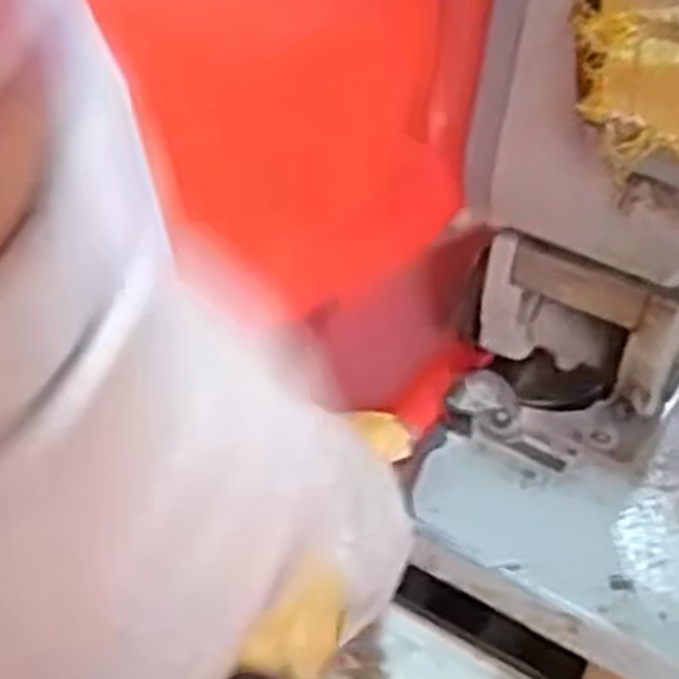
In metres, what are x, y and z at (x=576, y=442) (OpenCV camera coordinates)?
(0.091, 0.040, 0.415)

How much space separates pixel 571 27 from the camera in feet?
1.075

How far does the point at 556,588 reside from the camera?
14.02 inches

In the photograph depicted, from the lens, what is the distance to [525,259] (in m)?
0.389

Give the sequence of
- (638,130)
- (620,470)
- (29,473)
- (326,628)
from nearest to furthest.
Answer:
(29,473)
(326,628)
(638,130)
(620,470)

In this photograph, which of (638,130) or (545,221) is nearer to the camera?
(638,130)

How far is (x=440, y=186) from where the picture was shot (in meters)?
0.377

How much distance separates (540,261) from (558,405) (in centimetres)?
7.5

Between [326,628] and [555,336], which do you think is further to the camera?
[555,336]

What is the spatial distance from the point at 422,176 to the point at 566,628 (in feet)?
0.522

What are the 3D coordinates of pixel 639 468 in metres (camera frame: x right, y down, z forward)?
(0.113, 0.049, 0.408)

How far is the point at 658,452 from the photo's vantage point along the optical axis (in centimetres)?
41.5

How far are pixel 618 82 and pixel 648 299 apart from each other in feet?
0.289

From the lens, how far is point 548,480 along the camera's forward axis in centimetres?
39.9

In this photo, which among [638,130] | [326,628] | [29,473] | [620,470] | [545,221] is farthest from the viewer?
[620,470]

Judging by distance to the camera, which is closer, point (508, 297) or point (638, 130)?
point (638, 130)

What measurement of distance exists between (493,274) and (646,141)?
3.80 inches

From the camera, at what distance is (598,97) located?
1.039 feet

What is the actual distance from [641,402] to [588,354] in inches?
1.60

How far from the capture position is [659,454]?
41.4 centimetres

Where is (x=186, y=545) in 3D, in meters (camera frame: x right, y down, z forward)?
(-0.020, 0.027, 0.137)

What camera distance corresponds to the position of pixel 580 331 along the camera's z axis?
42.7 centimetres
